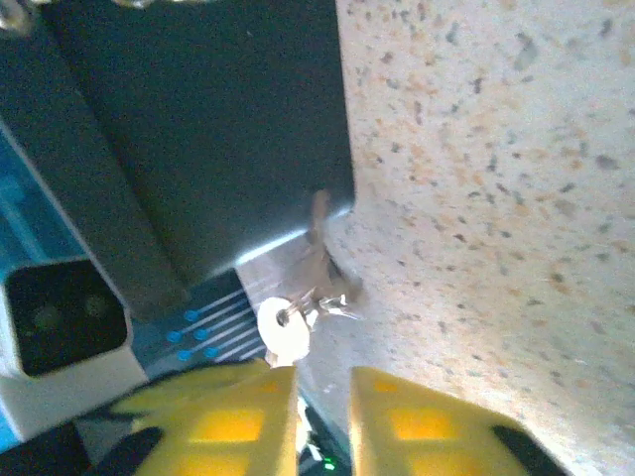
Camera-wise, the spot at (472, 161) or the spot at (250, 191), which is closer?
Looks like the spot at (472, 161).
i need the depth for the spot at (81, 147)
I'd estimate 7.6 cm.
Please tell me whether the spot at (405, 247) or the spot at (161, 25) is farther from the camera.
I'd go with the spot at (405, 247).
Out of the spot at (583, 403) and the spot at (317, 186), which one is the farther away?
It's the spot at (317, 186).
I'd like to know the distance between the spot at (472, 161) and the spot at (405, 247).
Best guess: 4.1 cm.
